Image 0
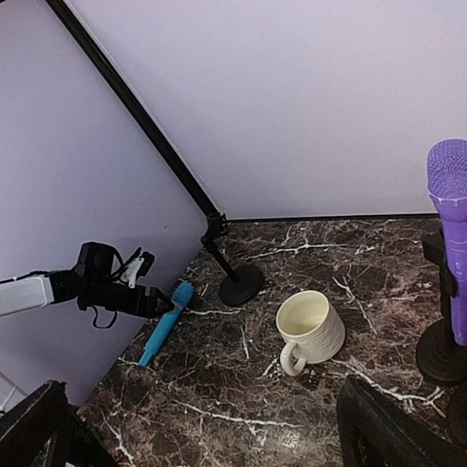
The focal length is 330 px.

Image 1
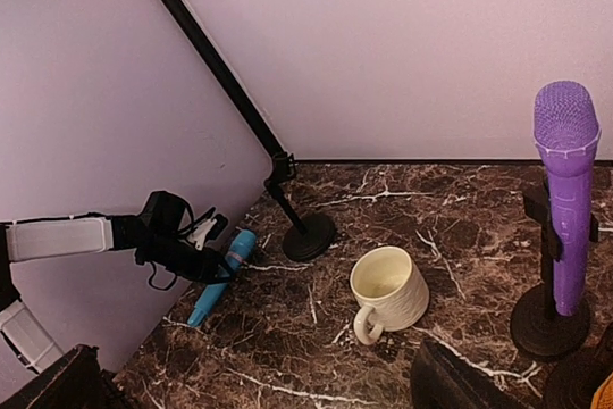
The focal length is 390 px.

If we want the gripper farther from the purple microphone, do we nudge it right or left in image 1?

left

